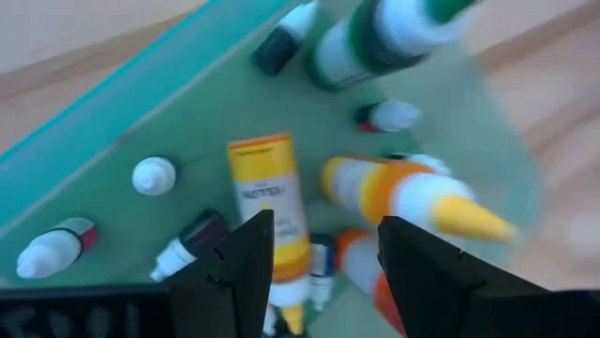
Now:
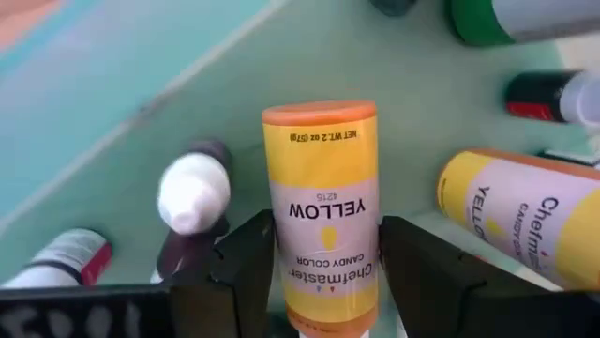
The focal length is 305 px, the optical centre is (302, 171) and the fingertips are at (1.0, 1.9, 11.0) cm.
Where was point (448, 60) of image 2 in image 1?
[314, 100]
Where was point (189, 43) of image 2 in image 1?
[150, 99]
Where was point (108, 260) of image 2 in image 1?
[96, 236]
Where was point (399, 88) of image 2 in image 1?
[286, 118]
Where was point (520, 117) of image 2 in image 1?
[368, 132]
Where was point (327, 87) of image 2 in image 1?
[241, 121]
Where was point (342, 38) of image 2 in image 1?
[246, 92]
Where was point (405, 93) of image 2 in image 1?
[290, 120]
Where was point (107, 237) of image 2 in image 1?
[95, 221]
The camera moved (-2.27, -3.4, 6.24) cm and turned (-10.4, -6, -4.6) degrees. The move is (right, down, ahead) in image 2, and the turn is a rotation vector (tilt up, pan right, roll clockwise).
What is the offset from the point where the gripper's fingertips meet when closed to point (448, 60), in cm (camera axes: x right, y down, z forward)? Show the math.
In image 1: (314, 100)
Lens distortion: small
Corrected for the turn = (314, 100) rotated by (10.4, 6, 4.6) degrees = (356, 40)
Shift in x = 356 − 448 = -92 px
Pixels from centre = 356 − 302 = 54 px
Depth = (focal length × move right − pixels from centre × move ahead) ÷ shift = (305 × (-2.27) − 54 × 6.24) ÷ (-92) = (-692.35 − 336.96) ÷ (-92) = -1029.31 ÷ (-92) = 11.2 cm
Right of the camera = (x − centre x) × depth ÷ focal length = (448 − 302) × 11.2 ÷ 305 = 5.4 cm
Down from the camera = (y − centre y) × depth ÷ focal length = (60 − 171) × 11.2 ÷ 305 = -4.1 cm
From the fingertips = (right, down, depth) − fingertips = (5.4, -4.1, 11.2) − (1.0, 1.9, 11.0) = (4.4, -6.0, 0.2) cm
Would the fingertips close on that exact spot? no
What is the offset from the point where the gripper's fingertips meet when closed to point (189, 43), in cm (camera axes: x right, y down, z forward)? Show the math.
In image 1: (150, 99)
Lens distortion: small, but the point shifts too little to triangulate reliably
Depth by eye ≈ 9.5 cm
Right of the camera = (x − centre x) × depth ÷ focal length = (189 − 302) × 9.5 ÷ 305 = -3.5 cm
Down from the camera = (y − centre y) × depth ÷ focal length = (43 − 171) × 9.5 ÷ 305 = -4.0 cm
From the fingertips = (right, down, depth) − fingertips = (-3.5, -4.0, 9.5) − (1.0, 1.9, 11.0) = (-4.5, -5.9, -1.5) cm
Would the fingertips close on that exact spot? no
